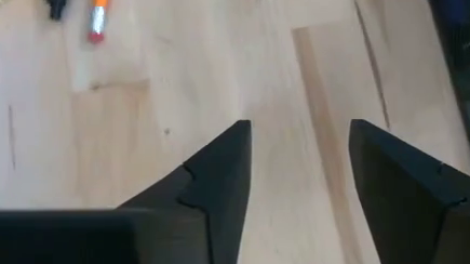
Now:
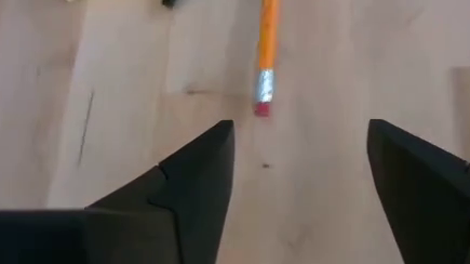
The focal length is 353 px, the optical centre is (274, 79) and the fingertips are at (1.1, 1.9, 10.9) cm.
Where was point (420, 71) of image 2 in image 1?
[270, 37]
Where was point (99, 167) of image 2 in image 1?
[34, 164]
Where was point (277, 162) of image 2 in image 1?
[173, 128]
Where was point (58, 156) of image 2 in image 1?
out of view
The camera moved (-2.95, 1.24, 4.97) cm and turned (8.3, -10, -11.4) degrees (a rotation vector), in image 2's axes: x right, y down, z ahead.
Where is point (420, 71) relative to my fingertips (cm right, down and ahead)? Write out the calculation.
Match in image 1: (270, 37)
Lens distortion: small
With the camera's turn undone = (270, 37) rotated by (-8.3, 10, 11.4) degrees = (335, 94)
Disparity in x = 335 - 420 = -85 px
Pixels from centre = 335 - 274 = 61 px
Depth = (focal length * move right - pixels from centre * move ahead) / disparity = (353 * (-2.95) - 61 * 4.97) / (-85) = (-1041.35 - 303.17) / (-85) = -1344.52 / (-85) = 15.8 cm
Right of the camera = (x - centre x) * depth / focal length = (420 - 274) * 15.8 / 353 = 6.5 cm
Down from the camera = (y - centre y) * depth / focal length = (71 - 79) * 15.8 / 353 = -0.4 cm
From the fingertips = (right, down, depth) - fingertips = (6.5, -0.4, 15.8) - (1.1, 1.9, 10.9) = (5.4, -2.3, 4.9) cm
If I closed now, would that point be between the fingertips? no
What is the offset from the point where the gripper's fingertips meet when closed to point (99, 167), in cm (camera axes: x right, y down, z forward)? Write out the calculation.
Match in image 1: (34, 164)
Lens distortion: small
With the camera's turn undone = (34, 164) rotated by (-8.3, 10, 11.4) degrees = (93, 168)
Disparity in x = 93 - 99 = -6 px, too small to triangulate
Depth ~ 15.3 cm
Right of the camera = (x - centre x) * depth / focal length = (99 - 274) * 15.3 / 353 = -7.6 cm
Down from the camera = (y - centre y) * depth / focal length = (167 - 79) * 15.3 / 353 = 3.8 cm
From the fingertips = (right, down, depth) - fingertips = (-7.6, 3.8, 15.3) - (1.1, 1.9, 10.9) = (-8.7, 1.9, 4.4) cm
If I closed now, would that point be between the fingertips? no
